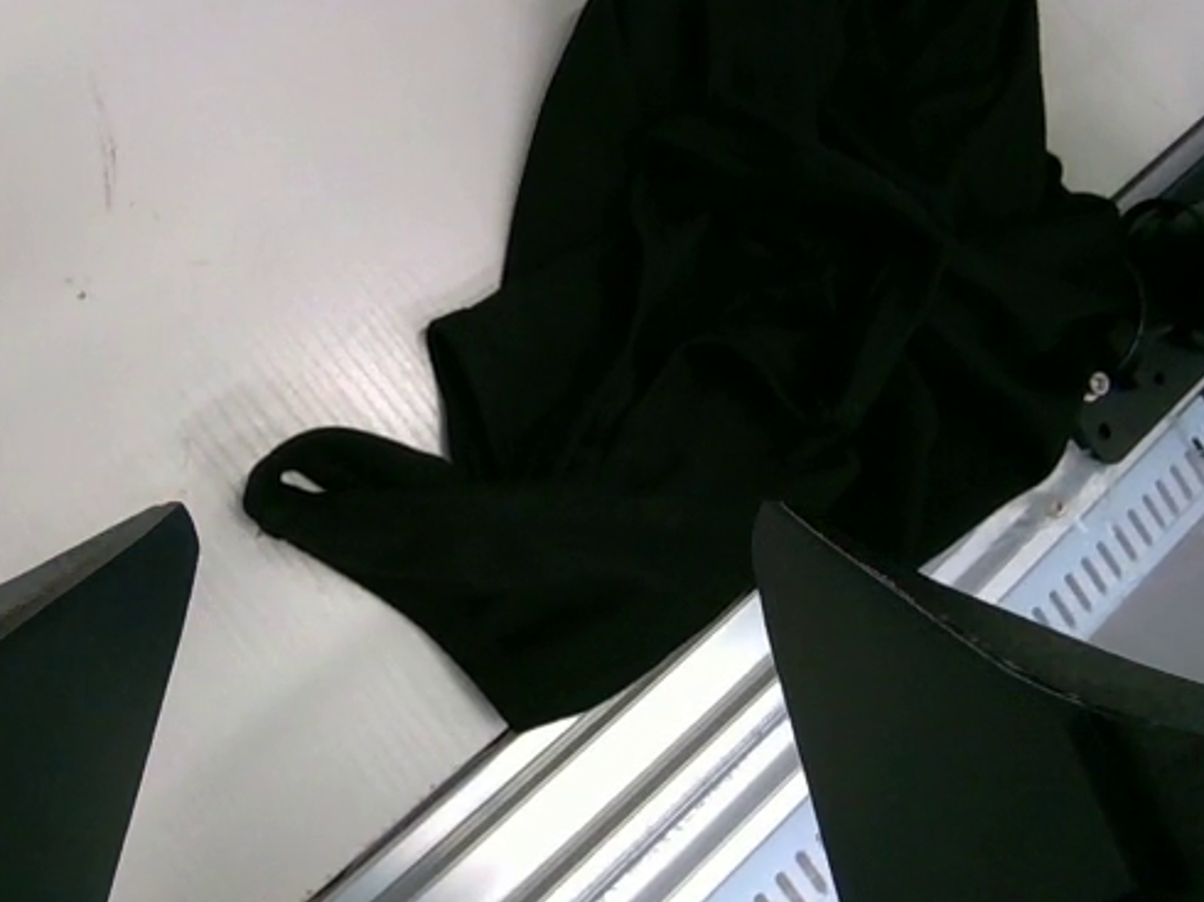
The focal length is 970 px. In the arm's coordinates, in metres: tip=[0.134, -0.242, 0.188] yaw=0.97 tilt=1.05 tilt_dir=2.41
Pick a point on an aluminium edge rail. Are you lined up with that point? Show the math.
Aluminium edge rail: pixel (674, 841)
Spot straight below the gripper: (359, 544)
Error right in the picture ≈ 0.115 m
Error up in the picture ≈ -0.102 m
Picture right, in the arm's axes = (cos(yaw), sin(yaw)) = (cos(0.97), sin(0.97)) = (0.565, 0.825)
Picture up, in the arm's axes = (-sin(yaw), cos(yaw)) = (-0.825, 0.565)
Move = error right × picture right + error up × picture up = 0.115 × (0.565, 0.825) + (-0.102) × (-0.825, 0.565) = (0.149, 0.037) m
Target = tip + move = (0.134, -0.242) + (0.149, 0.037) = (0.283, -0.205) m
Length of the move = √(0.149² + 0.037²) = 0.154 m
Lined up (within 0.02 m)? 0.154 ≥ 0.02, so no
